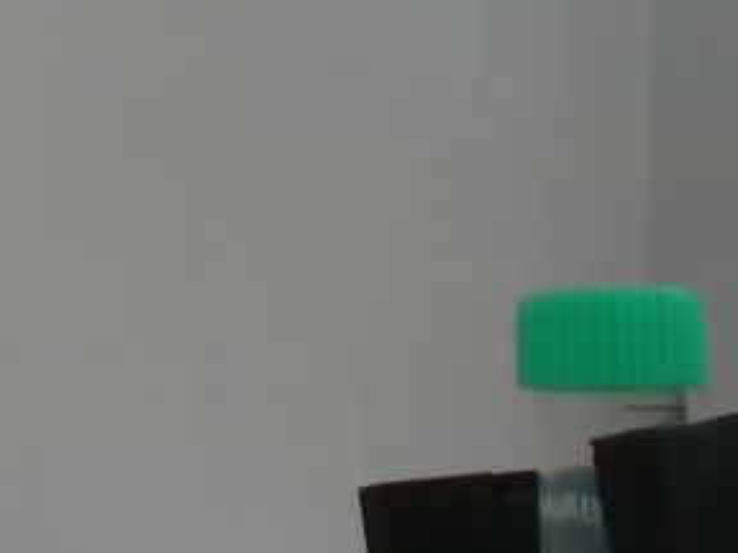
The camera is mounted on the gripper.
* **the surface at x=44, y=300 distance from viewpoint:** 24.3 inches
* **the surface at x=85, y=116 distance from viewpoint:** 25.1 inches
* **the surface at x=280, y=526 distance from viewpoint:** 30.0 inches
* **the surface at x=336, y=29 distance from viewpoint:** 31.3 inches
